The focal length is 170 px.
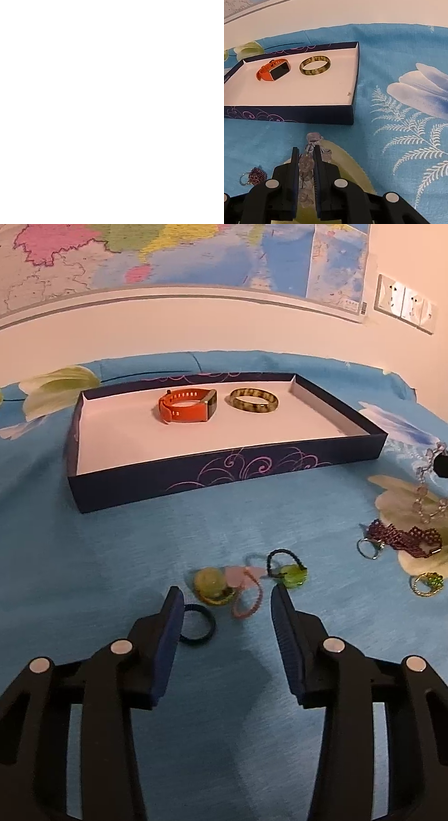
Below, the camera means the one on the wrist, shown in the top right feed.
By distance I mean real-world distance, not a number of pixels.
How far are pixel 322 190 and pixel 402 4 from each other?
0.403 meters

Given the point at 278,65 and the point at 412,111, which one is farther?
the point at 278,65

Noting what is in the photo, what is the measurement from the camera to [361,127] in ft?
0.655

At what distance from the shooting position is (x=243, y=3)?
34.9 cm

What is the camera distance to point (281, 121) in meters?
0.223

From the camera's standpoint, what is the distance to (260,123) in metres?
0.228

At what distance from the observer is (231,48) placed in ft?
1.515

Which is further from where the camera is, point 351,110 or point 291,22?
point 291,22

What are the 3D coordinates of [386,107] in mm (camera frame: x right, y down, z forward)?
(67, -5, 215)

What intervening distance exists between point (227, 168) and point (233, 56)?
434 millimetres

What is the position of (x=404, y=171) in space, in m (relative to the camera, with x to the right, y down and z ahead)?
(0.070, 0.058, 0.149)

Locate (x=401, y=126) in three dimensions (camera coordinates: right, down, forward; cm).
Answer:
(8.0, 1.7, 19.0)

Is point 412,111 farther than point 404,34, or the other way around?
point 404,34

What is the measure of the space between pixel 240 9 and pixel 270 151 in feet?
1.425

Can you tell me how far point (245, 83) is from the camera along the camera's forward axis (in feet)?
1.066

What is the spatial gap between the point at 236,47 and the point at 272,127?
40.1 centimetres

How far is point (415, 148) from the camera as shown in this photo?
165 millimetres

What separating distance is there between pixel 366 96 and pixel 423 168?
128mm

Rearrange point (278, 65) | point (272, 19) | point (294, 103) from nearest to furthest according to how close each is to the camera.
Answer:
1. point (294, 103)
2. point (278, 65)
3. point (272, 19)

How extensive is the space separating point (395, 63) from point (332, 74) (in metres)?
0.119

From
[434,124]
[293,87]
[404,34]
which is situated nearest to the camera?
[434,124]

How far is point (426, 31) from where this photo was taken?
31.9cm

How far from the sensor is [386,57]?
0.998 feet
